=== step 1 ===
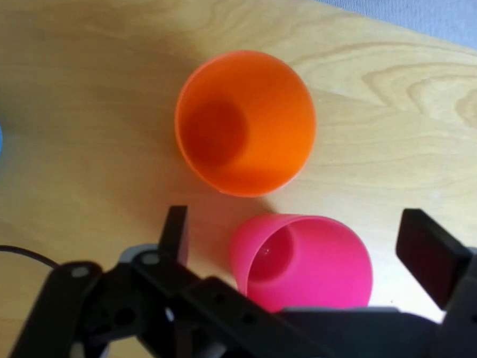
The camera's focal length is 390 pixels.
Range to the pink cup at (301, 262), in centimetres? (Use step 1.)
29.1 cm
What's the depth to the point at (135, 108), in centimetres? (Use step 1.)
26.9 cm
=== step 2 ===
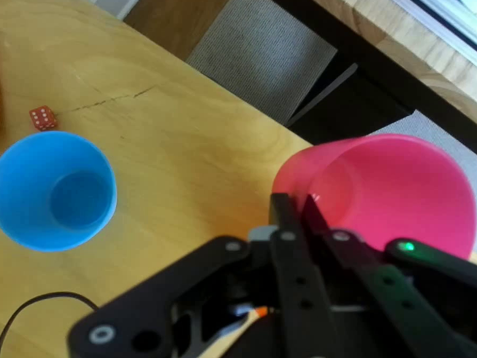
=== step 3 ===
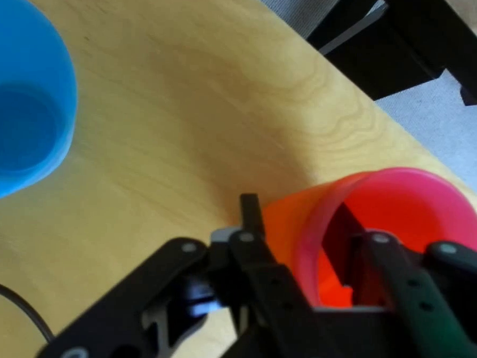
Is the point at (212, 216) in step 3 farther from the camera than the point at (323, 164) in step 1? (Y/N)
N
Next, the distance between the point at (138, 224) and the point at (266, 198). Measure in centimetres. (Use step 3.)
7.8 cm
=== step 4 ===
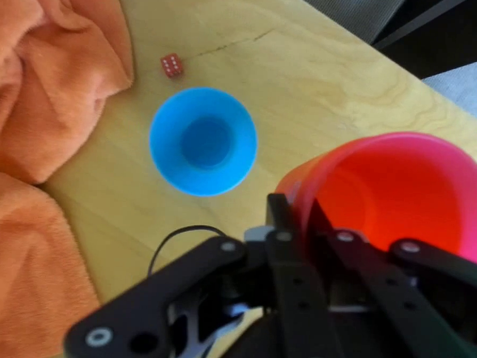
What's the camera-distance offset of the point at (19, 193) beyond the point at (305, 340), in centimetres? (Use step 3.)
12.2 cm
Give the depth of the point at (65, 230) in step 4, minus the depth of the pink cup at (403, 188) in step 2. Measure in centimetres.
13.6 cm
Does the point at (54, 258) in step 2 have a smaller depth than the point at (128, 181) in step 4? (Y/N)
Y
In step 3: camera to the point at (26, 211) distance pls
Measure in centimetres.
19.8 cm
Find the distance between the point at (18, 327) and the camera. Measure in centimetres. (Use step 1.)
25.5 cm
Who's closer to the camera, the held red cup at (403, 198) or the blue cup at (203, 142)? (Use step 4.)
The held red cup
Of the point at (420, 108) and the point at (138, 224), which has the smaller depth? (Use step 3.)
The point at (138, 224)
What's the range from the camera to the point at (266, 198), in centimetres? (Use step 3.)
24.0 cm
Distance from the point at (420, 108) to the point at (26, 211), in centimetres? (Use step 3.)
122.6 cm
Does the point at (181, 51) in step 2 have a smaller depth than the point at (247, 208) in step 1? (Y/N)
N
